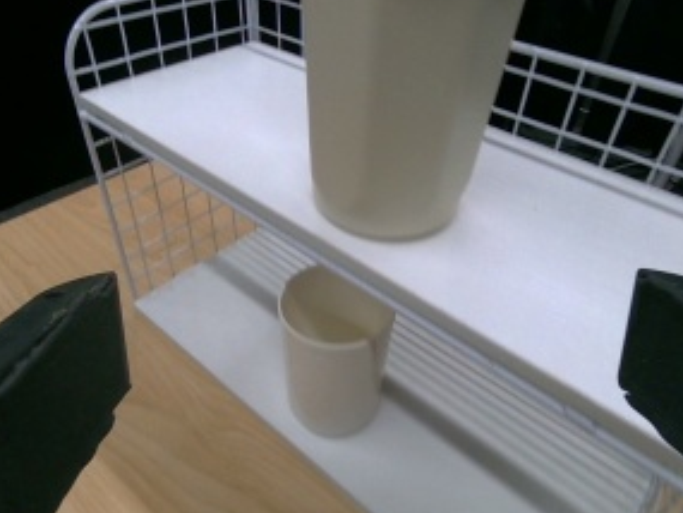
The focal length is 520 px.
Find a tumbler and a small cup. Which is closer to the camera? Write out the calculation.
Tumbler: at (406, 94), depth ≈ 18.2 cm
Small cup: at (334, 363), depth ≈ 29.8 cm
Comparison: 18.2 < 29.8
Closer to the camera: tumbler
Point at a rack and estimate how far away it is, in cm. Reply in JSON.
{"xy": [178, 94], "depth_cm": 33.4}
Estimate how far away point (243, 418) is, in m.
0.388
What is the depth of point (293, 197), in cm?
25.0
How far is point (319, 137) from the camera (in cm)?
21.3
